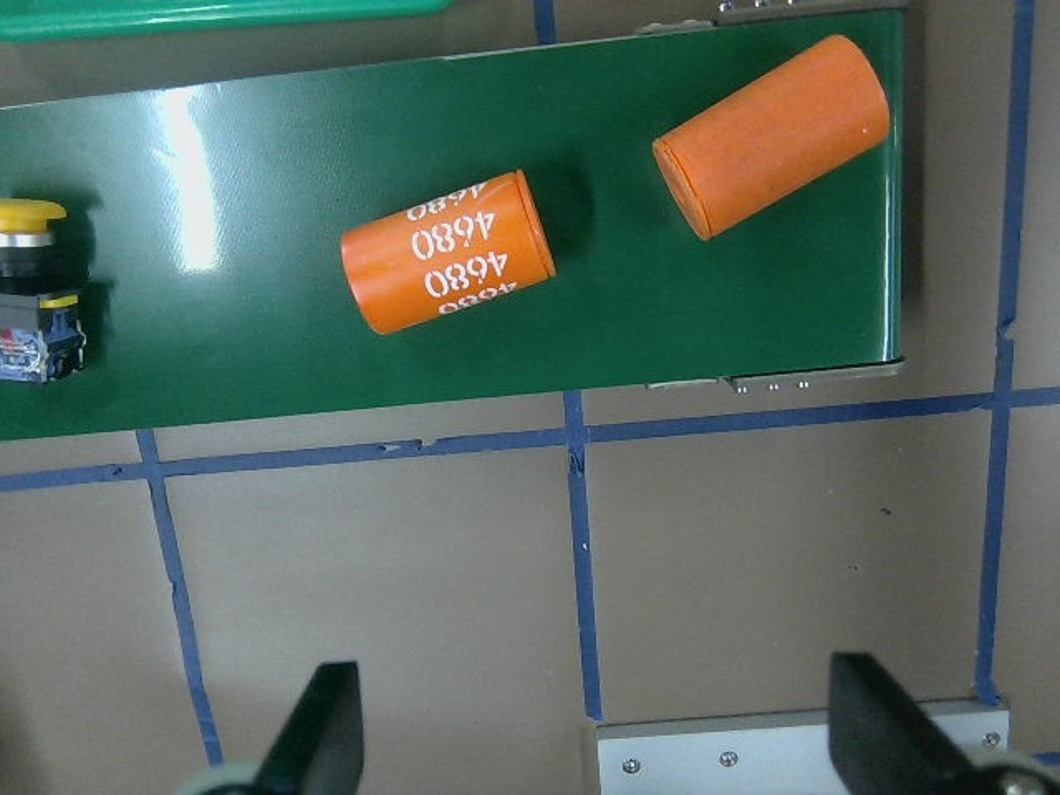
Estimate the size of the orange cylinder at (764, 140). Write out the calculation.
Actual size: about 8.9 cm
Endpoints: (673, 193), (876, 77)
Size in the image = sqrt((876 - 673)^2 + (193 - 77)^2) = 234 px
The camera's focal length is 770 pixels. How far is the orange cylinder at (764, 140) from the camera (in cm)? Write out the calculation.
Depth = focal length * actual size / size in the image = 770 * 8.9 / 234 = 29.3 cm
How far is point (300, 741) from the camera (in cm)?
11.6
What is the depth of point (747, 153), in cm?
30.7
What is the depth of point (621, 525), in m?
0.451
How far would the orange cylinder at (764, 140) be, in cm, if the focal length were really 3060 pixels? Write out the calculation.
Depth = focal length * actual size / size in the image = 3060 * 8.9 / 234 = 116.4 cm
